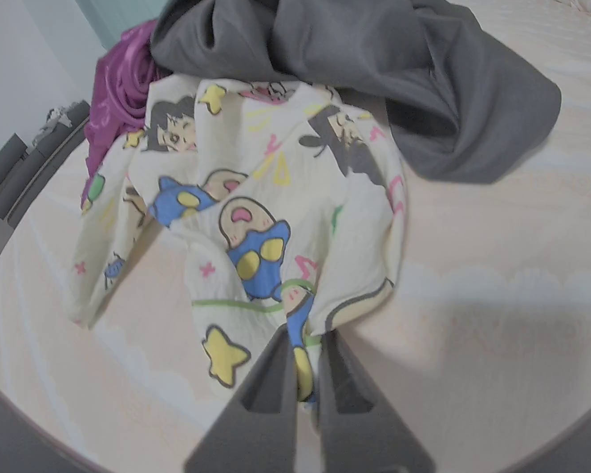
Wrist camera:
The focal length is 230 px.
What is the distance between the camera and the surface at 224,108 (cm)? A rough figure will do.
11 centimetres

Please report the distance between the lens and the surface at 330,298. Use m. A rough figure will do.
0.08 metres

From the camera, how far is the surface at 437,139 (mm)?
93 millimetres

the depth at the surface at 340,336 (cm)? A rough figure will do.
8 centimetres

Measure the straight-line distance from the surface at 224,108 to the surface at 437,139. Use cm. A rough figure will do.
11 centimetres

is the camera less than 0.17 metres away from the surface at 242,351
yes

